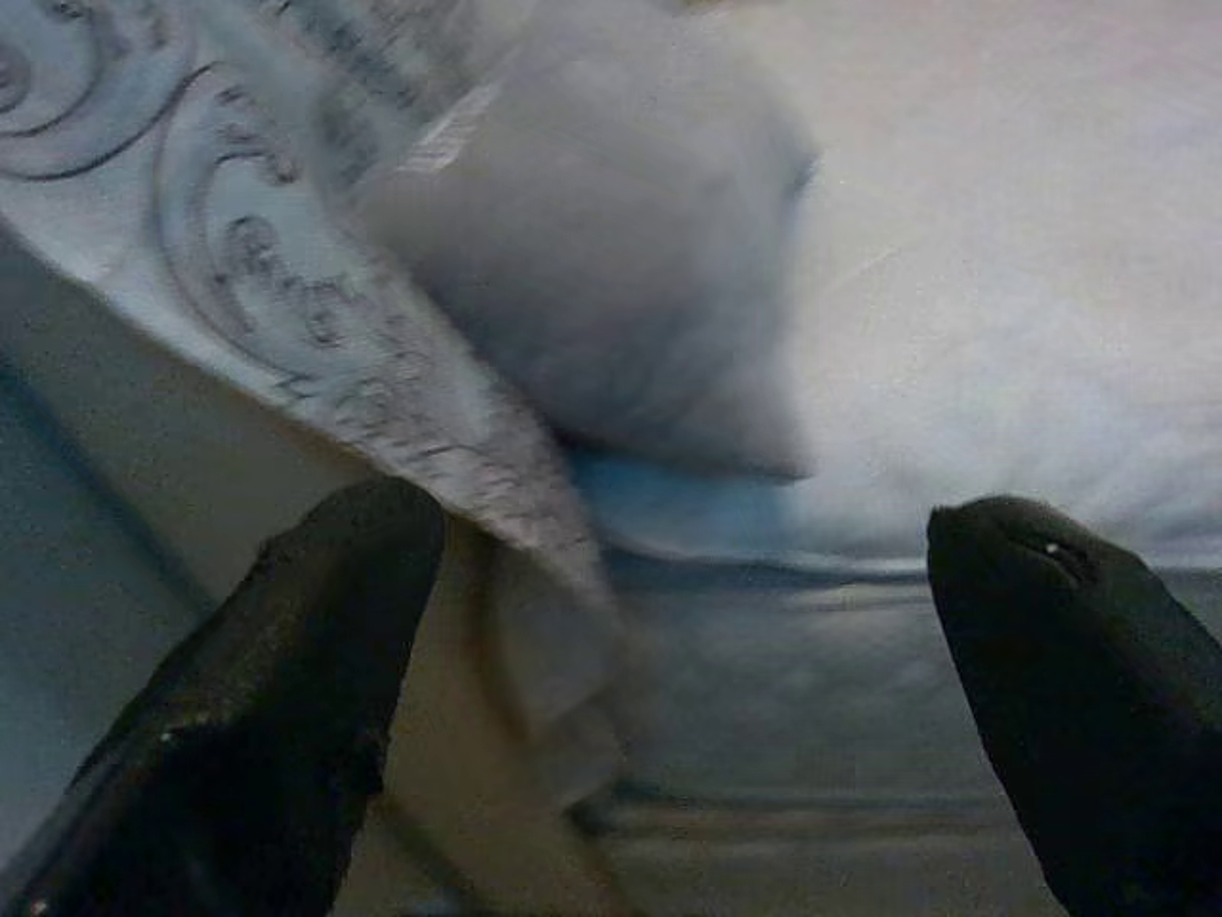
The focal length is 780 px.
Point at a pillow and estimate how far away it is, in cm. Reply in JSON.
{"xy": [592, 211], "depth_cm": 35.5}
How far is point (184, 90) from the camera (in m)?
0.25
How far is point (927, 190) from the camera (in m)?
0.64
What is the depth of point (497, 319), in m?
0.34
